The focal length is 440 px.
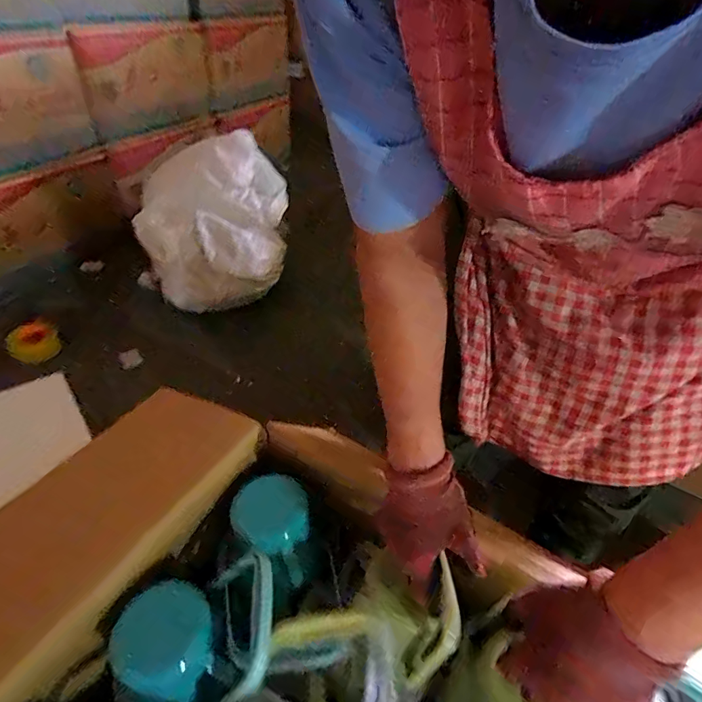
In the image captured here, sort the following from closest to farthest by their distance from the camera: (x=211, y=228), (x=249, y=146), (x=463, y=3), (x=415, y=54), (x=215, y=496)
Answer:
(x=463, y=3) → (x=415, y=54) → (x=215, y=496) → (x=211, y=228) → (x=249, y=146)

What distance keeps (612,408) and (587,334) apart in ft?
0.312

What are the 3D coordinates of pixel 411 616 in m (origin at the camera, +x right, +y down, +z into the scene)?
(0.058, 0.254, 0.423)

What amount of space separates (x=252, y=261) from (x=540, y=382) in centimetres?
96.7

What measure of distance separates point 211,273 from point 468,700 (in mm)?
1140

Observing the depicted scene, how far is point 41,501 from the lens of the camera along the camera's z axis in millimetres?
538

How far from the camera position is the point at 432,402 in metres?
0.379

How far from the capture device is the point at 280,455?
63.6 centimetres

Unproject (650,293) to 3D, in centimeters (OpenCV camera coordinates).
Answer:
(29.8, -5.7, 44.1)

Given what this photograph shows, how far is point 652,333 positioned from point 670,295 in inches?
1.56

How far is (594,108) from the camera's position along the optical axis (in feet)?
0.642

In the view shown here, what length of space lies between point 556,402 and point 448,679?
31.9cm

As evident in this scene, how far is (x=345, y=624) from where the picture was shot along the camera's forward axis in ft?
1.370

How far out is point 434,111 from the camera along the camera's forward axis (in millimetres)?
248

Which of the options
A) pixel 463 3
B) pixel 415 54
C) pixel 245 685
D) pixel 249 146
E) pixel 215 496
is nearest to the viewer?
pixel 463 3

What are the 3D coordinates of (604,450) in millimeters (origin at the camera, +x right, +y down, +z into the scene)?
(317, 124, 553)

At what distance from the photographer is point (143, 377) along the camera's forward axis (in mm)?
1267

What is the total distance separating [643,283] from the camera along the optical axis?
0.442m

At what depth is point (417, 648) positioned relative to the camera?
45.6cm

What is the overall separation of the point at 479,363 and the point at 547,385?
81 millimetres

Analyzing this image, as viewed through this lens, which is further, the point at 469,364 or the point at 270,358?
the point at 270,358

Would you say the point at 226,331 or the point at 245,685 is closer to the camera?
the point at 245,685

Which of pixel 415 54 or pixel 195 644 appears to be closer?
pixel 415 54
